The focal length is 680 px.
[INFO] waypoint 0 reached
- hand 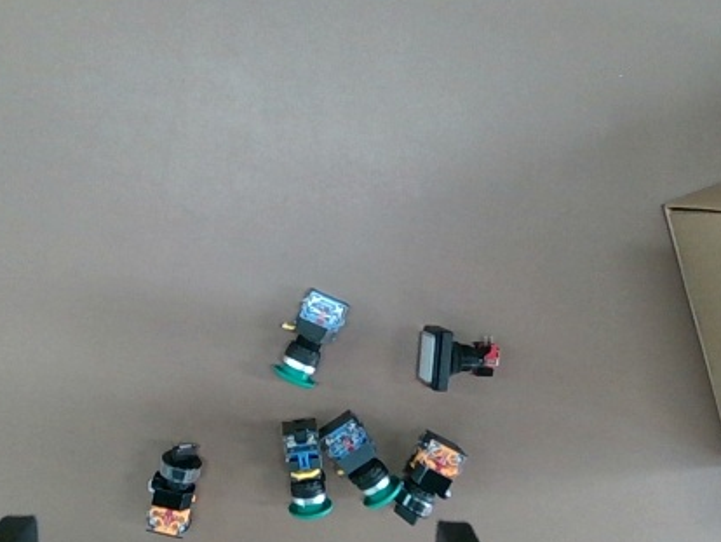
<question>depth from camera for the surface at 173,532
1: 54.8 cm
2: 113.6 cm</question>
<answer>1</answer>
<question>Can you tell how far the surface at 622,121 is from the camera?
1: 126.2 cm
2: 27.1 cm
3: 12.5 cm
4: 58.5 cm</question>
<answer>4</answer>
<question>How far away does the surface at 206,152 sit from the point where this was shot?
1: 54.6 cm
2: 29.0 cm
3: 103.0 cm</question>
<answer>1</answer>
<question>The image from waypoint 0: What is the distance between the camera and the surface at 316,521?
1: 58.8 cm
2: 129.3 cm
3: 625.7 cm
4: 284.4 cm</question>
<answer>1</answer>
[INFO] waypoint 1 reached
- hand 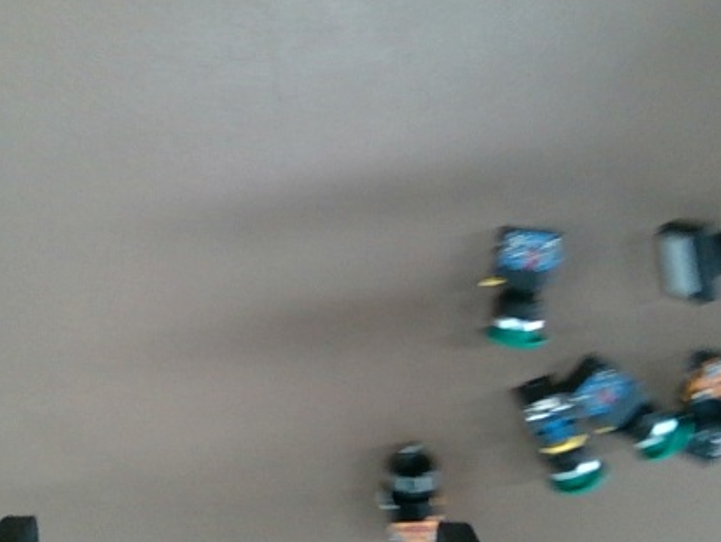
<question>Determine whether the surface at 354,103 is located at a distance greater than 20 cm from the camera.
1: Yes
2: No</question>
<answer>1</answer>
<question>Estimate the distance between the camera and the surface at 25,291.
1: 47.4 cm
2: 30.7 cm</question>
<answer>1</answer>
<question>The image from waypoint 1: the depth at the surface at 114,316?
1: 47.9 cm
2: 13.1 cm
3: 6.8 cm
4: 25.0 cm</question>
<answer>1</answer>
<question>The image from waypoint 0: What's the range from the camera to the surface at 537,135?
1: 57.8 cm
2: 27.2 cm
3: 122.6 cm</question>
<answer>1</answer>
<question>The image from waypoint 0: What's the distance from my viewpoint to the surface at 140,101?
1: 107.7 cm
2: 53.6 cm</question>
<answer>2</answer>
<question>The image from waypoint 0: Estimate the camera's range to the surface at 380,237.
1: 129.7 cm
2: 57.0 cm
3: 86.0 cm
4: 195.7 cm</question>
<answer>2</answer>
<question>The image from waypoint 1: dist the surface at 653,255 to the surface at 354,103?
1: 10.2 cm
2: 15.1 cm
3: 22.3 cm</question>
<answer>3</answer>
